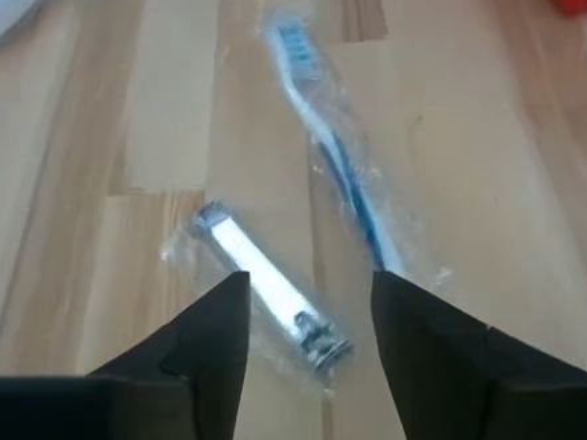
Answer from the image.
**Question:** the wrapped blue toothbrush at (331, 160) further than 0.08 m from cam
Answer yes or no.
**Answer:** Yes

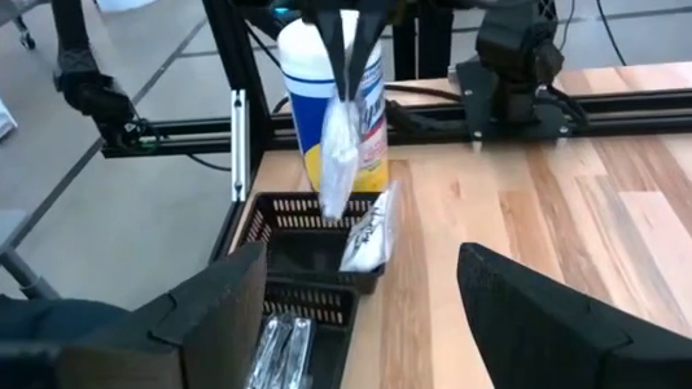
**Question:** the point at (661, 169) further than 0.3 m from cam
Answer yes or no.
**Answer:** Yes

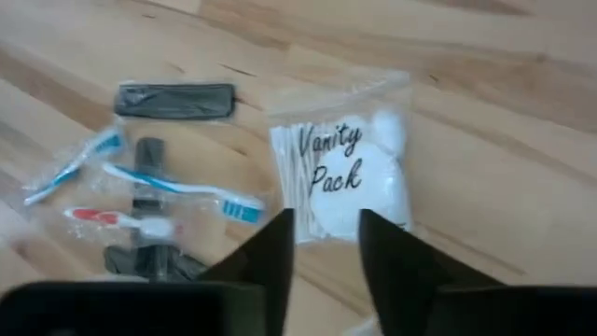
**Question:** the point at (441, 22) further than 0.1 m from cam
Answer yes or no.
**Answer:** Yes

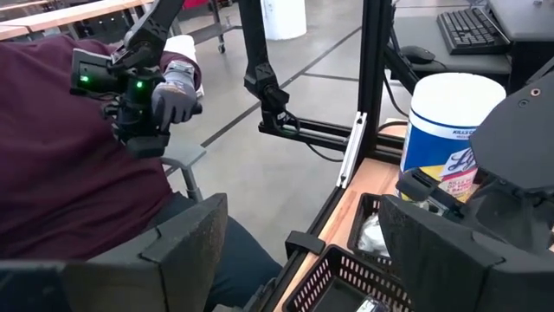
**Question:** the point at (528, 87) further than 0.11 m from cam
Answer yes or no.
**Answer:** Yes

